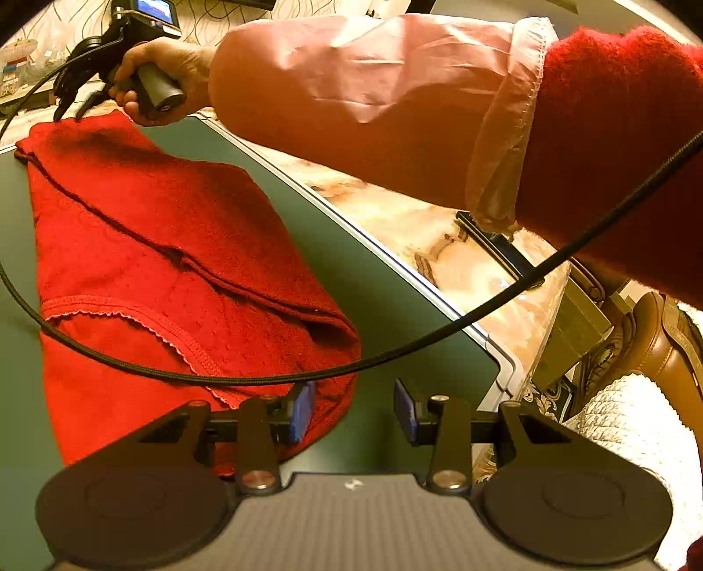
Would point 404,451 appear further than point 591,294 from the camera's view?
No

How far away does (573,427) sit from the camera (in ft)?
2.381

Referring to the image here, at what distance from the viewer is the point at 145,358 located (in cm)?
14.2

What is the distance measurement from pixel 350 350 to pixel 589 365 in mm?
1280

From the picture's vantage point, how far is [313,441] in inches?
5.91

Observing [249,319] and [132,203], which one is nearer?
[249,319]

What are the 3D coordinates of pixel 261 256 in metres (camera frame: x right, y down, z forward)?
(-0.063, -0.030, 0.207)

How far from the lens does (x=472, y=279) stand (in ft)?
1.179

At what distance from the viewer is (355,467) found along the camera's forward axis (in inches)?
5.90

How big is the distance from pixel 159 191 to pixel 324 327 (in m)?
0.181

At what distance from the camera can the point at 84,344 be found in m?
0.131

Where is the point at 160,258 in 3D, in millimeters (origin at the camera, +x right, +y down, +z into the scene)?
(-132, -30, 191)

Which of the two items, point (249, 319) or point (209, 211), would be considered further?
point (209, 211)

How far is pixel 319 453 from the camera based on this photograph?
0.487 feet

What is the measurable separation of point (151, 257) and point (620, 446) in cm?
82.0

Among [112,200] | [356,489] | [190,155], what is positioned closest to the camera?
[356,489]

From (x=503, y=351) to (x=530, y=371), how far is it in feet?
0.198

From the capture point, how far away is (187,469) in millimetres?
56

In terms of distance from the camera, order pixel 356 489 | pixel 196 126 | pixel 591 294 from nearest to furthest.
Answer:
pixel 356 489 < pixel 196 126 < pixel 591 294

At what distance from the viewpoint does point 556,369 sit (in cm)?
97.3

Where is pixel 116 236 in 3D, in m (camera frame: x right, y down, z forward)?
(-0.176, -0.048, 0.189)

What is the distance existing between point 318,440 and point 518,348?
0.234 meters

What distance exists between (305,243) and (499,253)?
0.298 meters
